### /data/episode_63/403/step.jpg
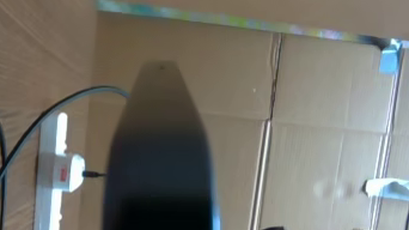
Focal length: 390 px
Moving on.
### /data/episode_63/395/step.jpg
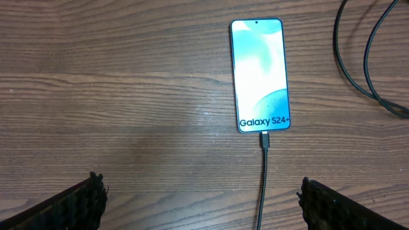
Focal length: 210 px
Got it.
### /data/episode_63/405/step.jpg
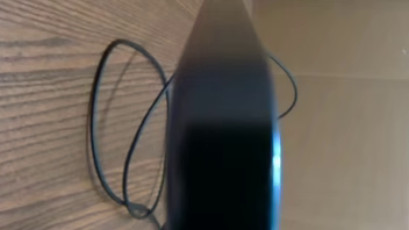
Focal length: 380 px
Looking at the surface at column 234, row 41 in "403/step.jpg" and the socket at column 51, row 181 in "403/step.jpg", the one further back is the surface at column 234, row 41 in "403/step.jpg".
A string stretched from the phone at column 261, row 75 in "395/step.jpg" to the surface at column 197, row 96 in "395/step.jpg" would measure 0.093 m.
